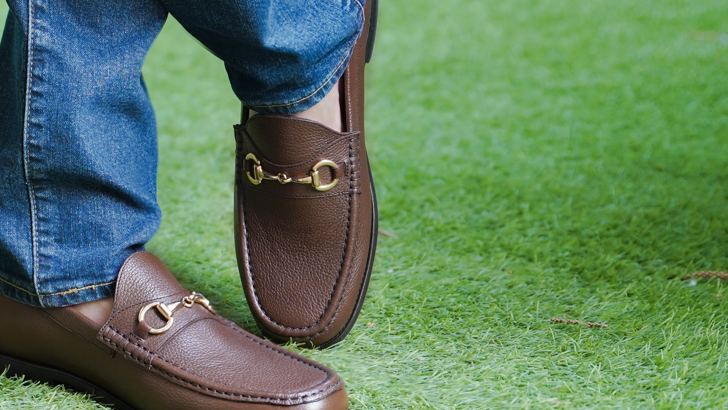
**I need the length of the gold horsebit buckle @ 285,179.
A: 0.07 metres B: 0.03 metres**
A

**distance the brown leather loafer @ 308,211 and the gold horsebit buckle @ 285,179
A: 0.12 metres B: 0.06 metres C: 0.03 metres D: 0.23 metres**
C

